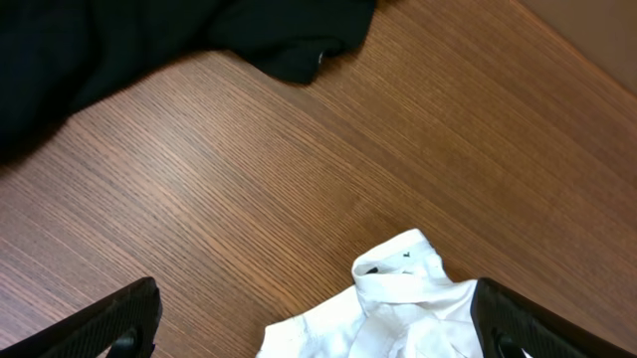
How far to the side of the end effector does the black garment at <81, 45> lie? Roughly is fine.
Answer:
16cm left
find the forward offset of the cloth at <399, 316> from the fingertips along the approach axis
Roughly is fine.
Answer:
8cm
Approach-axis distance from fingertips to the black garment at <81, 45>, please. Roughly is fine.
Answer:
16cm
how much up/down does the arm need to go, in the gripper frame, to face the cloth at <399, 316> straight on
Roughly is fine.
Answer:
10cm down
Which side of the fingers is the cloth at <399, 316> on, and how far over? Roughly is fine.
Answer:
5cm right
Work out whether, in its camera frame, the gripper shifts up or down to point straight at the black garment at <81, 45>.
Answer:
Up
